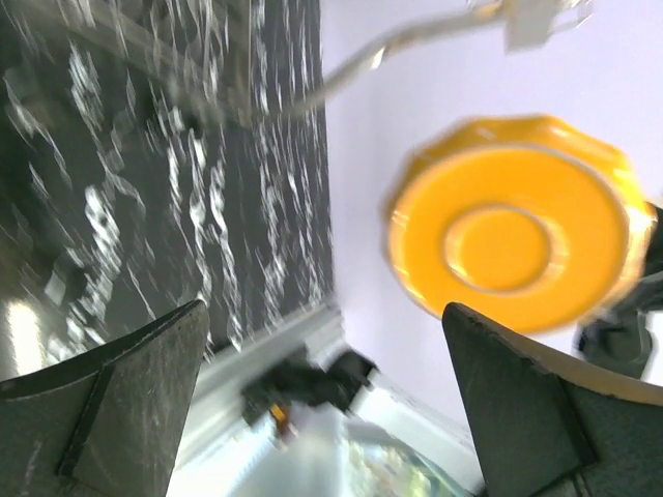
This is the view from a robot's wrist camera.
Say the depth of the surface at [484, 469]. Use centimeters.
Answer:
11.1 cm
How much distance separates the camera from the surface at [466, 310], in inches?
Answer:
5.1 in
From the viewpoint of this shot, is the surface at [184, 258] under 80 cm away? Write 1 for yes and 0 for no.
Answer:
1
